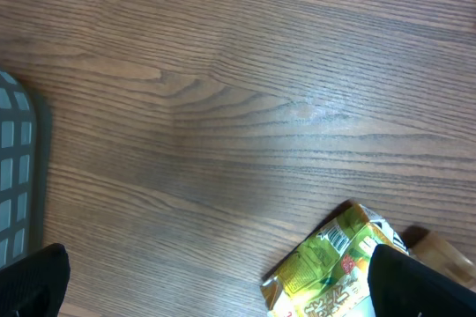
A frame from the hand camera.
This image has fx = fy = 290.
1. Is the green packet leftward or rightward of the gripper?
right
2. The green packet — how far ahead of the fingertips along the approach axis in centimetres?
10.9
